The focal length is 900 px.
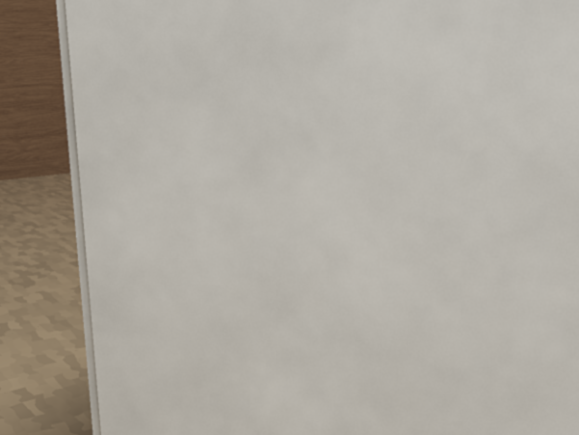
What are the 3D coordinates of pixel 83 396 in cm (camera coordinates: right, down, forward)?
(-28.3, 24.6, 124.3)

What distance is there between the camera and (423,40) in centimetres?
45.2

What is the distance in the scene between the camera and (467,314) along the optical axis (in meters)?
0.473

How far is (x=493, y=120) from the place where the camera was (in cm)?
45.0

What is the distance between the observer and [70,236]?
91.16 inches

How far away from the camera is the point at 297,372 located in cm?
50.8

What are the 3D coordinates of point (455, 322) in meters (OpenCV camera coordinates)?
(0.087, 0.055, 0.476)

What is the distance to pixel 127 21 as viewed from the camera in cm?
49.6

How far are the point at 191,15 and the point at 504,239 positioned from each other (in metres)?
0.203

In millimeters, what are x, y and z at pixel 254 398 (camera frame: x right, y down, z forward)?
(-20, 104, 518)

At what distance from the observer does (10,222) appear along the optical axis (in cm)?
254.8

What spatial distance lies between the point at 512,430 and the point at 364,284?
0.109m

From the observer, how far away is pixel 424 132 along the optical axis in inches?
18.16

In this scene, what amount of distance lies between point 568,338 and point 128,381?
0.833 ft

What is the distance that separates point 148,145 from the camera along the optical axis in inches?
19.94

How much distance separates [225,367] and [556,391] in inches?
7.17

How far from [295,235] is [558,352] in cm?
15.0
